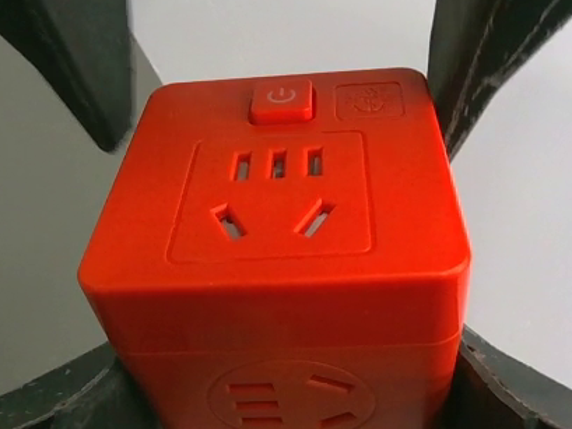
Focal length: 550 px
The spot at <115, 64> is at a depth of 4.8 inches.
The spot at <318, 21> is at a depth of 23.2 inches.
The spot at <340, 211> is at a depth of 3.3 inches.
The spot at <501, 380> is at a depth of 3.5 inches.
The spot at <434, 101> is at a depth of 4.1 inches.
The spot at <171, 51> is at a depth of 25.1 inches.
